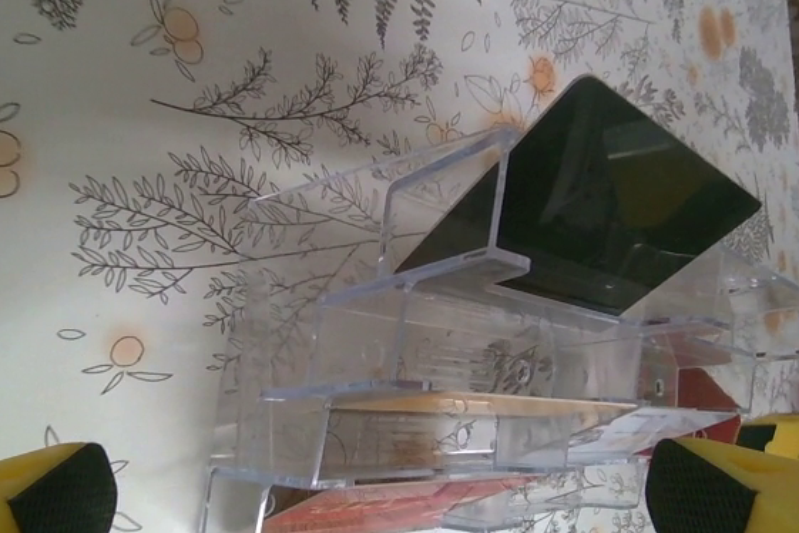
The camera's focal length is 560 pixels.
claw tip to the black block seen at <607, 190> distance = 3 in
